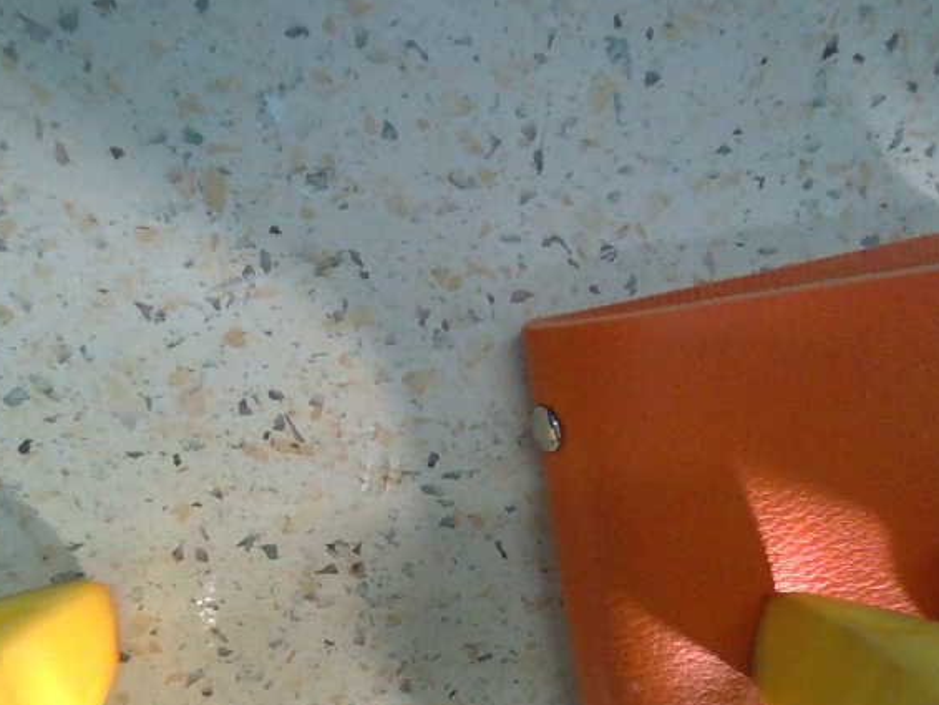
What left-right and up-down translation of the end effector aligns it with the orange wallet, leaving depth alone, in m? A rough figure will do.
right 0.04m, up 0.03m
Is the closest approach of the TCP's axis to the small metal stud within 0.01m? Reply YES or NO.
NO
